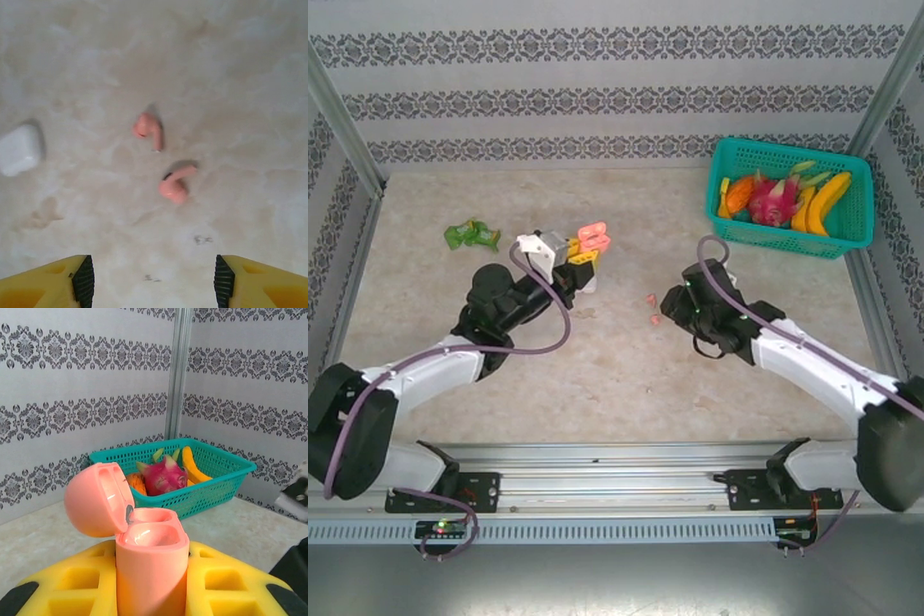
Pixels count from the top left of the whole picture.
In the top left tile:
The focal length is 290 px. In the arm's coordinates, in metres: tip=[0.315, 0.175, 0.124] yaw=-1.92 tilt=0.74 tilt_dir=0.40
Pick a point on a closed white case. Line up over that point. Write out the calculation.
Closed white case: at (20, 149)
Spot straight below the gripper: (243, 223)
Error right in the image ≈ -0.205 m
Error up in the image ≈ 0.058 m
Image right, in the arm's axes = (cos(yaw), sin(yaw)) = (cos(-1.92), sin(-1.92)) = (-0.342, -0.940)
Image up, in the arm's axes = (-sin(yaw), cos(yaw)) = (0.940, -0.342)
Move = error right * image right + error up * image up = -0.205 * (-0.342, -0.940) + 0.058 * (0.940, -0.342) = (0.125, 0.173) m
New position = tip + move = (0.315, 0.175) + (0.125, 0.173) = (0.440, 0.348) m
Length of the move = sqrt(0.125^2 + 0.173^2) = 0.213 m
Already lined up (within 0.02 m)? 0.213 >= 0.02, so no
